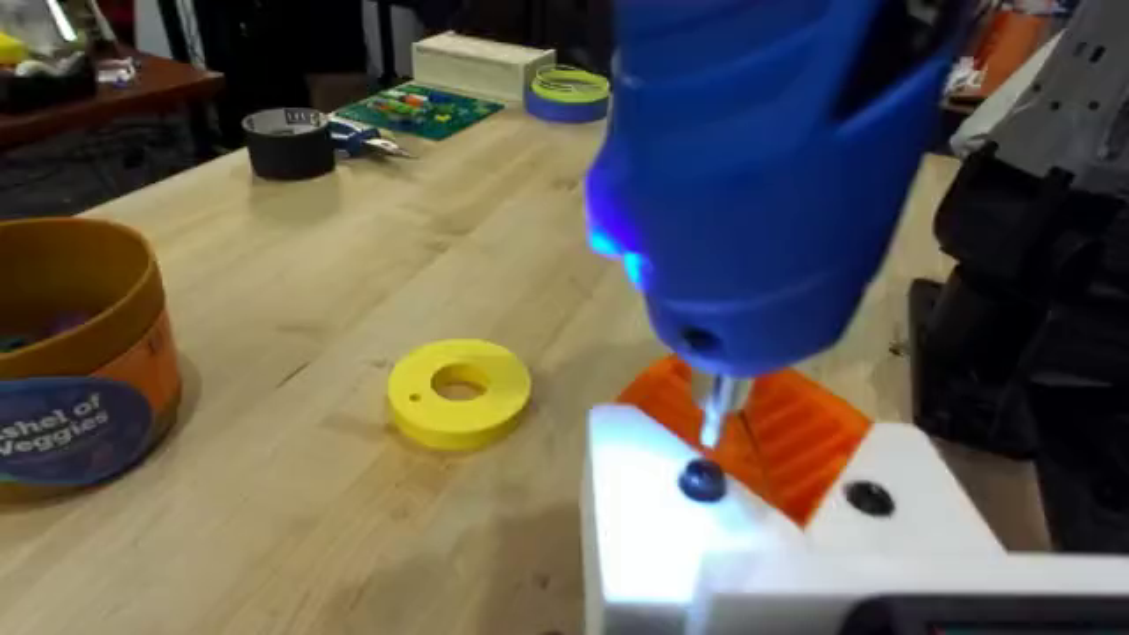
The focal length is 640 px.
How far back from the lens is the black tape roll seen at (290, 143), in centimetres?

Around 64.7 cm

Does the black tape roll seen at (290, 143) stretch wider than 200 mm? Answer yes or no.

No

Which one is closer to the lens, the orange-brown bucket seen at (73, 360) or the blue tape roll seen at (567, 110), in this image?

The orange-brown bucket

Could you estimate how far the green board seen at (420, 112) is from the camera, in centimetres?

Around 85.1 cm

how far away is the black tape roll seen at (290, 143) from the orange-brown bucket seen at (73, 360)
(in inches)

Around 16.1 in

